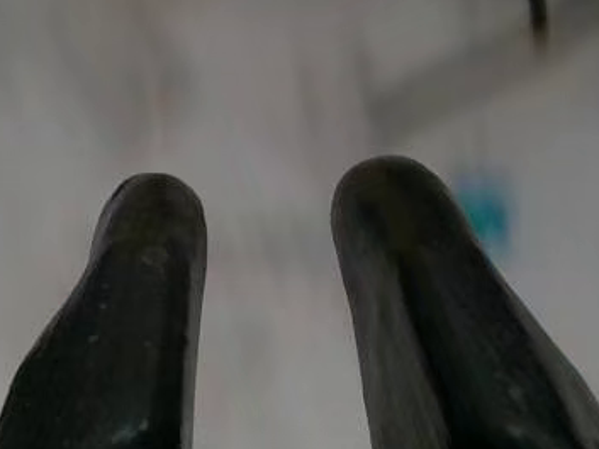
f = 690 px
Input: Estimate the camera's range to pixel 131,153.
1. 64.3 centimeters 2. 93.3 centimeters
Output: 2.
Input: Depth of pixel 545,22 from the viewer?
1. 17.6 centimeters 2. 28.8 centimeters 3. 77.0 centimeters 4. 47.1 centimeters
Output: 3.
Input: What distance is pixel 139,95 from the camera at?
1. 336.9 centimeters 2. 97.8 centimeters 3. 181.6 centimeters 4. 625.2 centimeters
Output: 2.
Input: Can you tell how far pixel 435,36 is from the camera?
1. 92.8 centimeters 2. 187.0 centimeters
Output: 1.
Input: Tell me the distance from the camera to pixel 340,17.
1. 200.1 centimeters 2. 96.8 centimeters
Output: 2.
